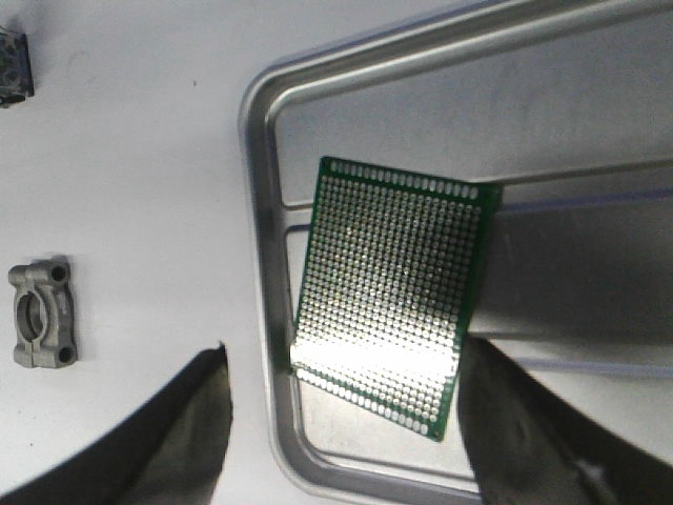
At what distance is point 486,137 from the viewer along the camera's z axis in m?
0.147

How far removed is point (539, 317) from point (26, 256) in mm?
263

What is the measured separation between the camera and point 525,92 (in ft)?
0.463

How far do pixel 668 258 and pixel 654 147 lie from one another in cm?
2.7

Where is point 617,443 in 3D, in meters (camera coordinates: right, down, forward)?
(0.040, 0.028, 0.073)

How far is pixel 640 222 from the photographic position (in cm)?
12.9

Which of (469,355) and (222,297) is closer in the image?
(469,355)

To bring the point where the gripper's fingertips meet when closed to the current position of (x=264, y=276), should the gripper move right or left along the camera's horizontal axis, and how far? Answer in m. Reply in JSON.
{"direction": "left", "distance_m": 0.028}

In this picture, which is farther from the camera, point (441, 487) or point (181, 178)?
point (181, 178)

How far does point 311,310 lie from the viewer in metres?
0.182

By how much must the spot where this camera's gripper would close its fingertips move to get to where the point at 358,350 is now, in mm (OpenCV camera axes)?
(5, 5, 57)

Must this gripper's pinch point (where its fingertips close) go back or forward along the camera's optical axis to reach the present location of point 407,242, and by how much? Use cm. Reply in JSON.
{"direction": "forward", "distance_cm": 4.5}

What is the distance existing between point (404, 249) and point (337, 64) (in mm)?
63

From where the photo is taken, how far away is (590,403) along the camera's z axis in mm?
138

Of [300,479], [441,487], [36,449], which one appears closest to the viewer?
[441,487]

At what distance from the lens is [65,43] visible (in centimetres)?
25.0

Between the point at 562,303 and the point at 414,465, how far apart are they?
71 millimetres

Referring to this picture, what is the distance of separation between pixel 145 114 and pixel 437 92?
0.133 m

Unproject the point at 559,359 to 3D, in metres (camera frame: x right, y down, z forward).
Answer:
(0.061, 0.032, 0.141)

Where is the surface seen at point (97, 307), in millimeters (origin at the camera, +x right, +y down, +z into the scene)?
(-115, 33, 253)

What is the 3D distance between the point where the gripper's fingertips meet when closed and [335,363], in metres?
0.063

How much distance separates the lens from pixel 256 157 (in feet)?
0.611

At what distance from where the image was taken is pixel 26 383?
0.293 meters

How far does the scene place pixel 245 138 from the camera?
0.184 metres

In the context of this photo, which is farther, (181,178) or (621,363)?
(181,178)

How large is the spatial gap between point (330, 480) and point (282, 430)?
0.078 ft

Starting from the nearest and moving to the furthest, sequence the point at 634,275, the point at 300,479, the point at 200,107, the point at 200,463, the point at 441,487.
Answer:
the point at 200,463 → the point at 634,275 → the point at 441,487 → the point at 300,479 → the point at 200,107
